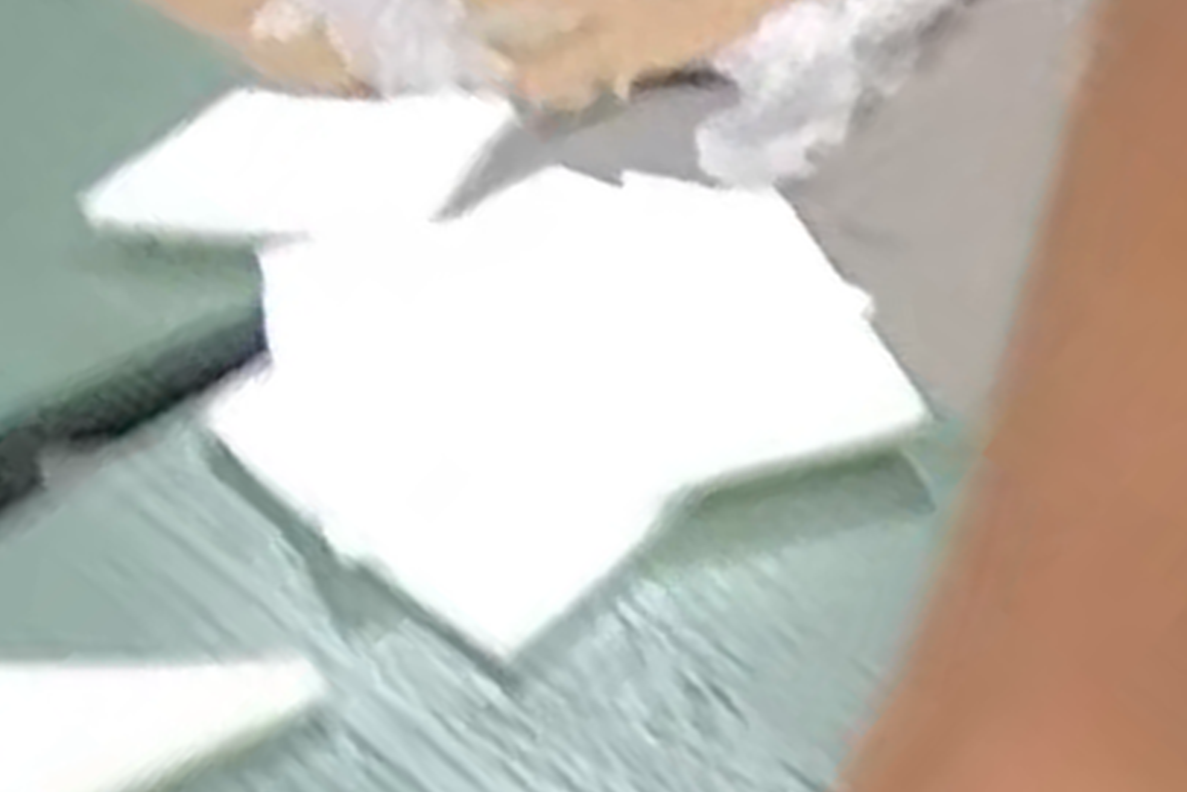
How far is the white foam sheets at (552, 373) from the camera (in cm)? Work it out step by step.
Opposite edges: (241, 88), (553, 631)
Physical span: about 17.9 cm
Span in pixels = sqrt((553 - 241)^2 + (631 - 88)^2) = 626 px
Focal length: about 2180 px
Distance from the camera = focal length * physical span / span in pixels = 2180 * 17.9 / 626 = 62.3 cm
